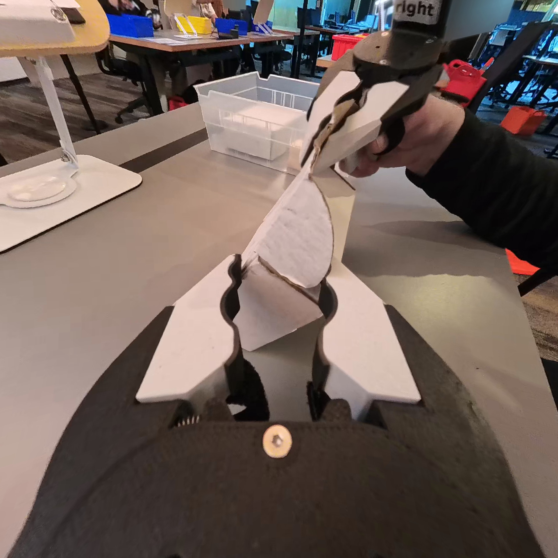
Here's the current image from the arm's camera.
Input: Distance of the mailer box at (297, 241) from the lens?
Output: Depth: 11.0 cm.
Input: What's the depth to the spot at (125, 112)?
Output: Somewhere near 254.5 cm.
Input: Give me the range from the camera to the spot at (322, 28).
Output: It's 404.3 cm away.
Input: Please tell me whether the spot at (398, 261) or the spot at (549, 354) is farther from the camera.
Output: It would be the spot at (549, 354).
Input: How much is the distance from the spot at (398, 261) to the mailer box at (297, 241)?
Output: Looks like 24.0 cm.
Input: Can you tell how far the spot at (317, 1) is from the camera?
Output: That's 480.4 cm.
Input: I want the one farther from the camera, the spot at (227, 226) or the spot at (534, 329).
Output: That's the spot at (534, 329).
